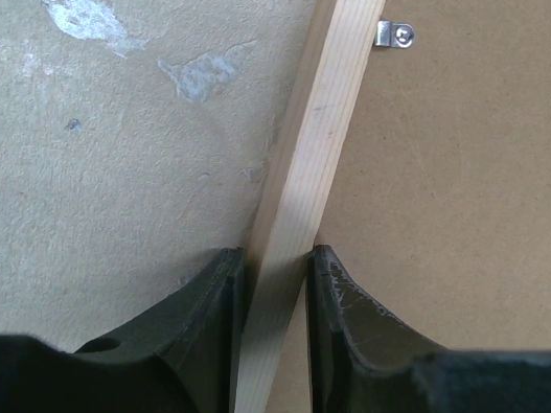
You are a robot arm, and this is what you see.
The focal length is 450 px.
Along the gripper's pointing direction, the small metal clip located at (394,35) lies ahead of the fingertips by 57 millimeters.
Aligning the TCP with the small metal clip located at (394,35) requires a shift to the right.
